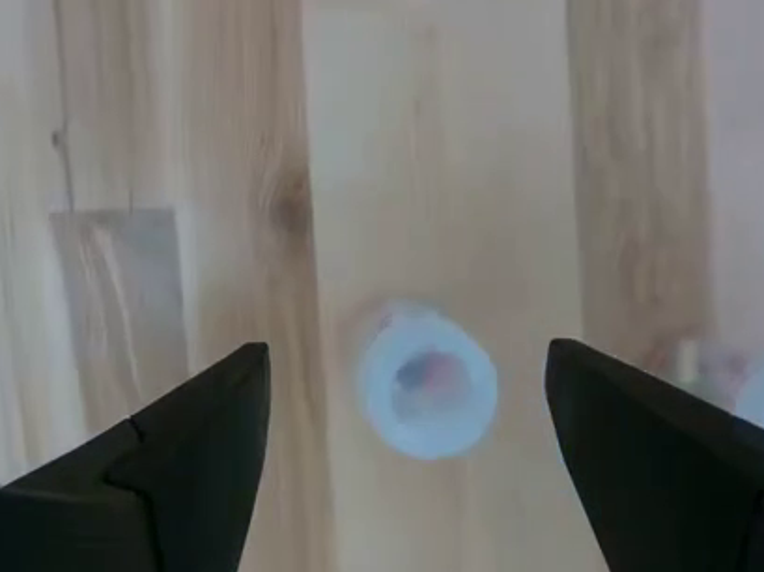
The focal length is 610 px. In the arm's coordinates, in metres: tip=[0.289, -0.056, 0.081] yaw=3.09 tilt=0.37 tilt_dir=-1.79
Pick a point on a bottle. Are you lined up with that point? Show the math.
Bottle: at (426, 380)
Where the gripper would land: (367, 327)
Error right in the image ≈ 0.020 m
Error up in the image ≈ -0.018 m
Image right, in the arm's axes = (cos(yaw), sin(yaw)) = (cos(3.09), sin(3.09)) = (-0.999, 0.052)
Image up, in the arm's axes = (-sin(yaw), cos(yaw)) = (-0.052, -0.999)
Move = error right × image right + error up × image up = 0.020 × (-0.999, 0.052) + (-0.018) × (-0.052, -0.999) = (-0.019, 0.019) m
Target = tip + move = (0.289, -0.056) + (-0.019, 0.019) = (0.270, -0.037) m
Distance to move = √((-0.019)² + 0.019²) = 0.027 m
Lined up (within 0.02 m)? 0.027 ≥ 0.02, so no
